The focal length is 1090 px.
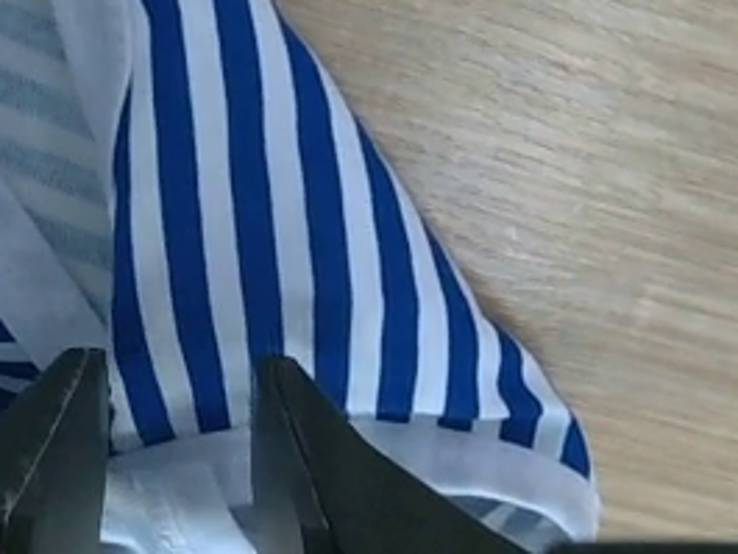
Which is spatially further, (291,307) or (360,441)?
(291,307)

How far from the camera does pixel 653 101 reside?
16.2 cm

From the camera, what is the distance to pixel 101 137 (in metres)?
0.15

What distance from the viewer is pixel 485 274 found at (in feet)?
0.56

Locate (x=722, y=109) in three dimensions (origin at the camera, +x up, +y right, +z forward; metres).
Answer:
(0.024, 0.049, 0.164)

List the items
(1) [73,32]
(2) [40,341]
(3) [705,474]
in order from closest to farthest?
(1) [73,32]
(2) [40,341]
(3) [705,474]

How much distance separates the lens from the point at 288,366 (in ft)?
0.45

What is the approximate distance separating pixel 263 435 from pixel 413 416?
0.05 meters

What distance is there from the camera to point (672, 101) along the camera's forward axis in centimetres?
16.2

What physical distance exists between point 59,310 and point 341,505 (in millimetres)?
83

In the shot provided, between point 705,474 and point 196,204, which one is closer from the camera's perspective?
point 196,204

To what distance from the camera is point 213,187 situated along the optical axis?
0.15m

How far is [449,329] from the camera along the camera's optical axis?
16.9cm

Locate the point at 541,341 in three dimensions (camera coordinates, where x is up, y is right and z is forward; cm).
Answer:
(-1.0, 2.6, 17.8)

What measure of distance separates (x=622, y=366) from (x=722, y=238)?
25mm

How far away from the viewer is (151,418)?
0.16 metres

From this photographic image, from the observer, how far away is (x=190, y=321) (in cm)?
15.9

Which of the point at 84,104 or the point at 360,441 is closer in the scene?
the point at 360,441

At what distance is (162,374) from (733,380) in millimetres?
91

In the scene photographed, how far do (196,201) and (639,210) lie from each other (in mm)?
66

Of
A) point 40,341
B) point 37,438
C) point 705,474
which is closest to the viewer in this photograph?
point 37,438

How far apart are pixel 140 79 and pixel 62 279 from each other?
3.6cm

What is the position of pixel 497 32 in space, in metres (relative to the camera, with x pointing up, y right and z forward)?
(0.034, 0.017, 0.155)
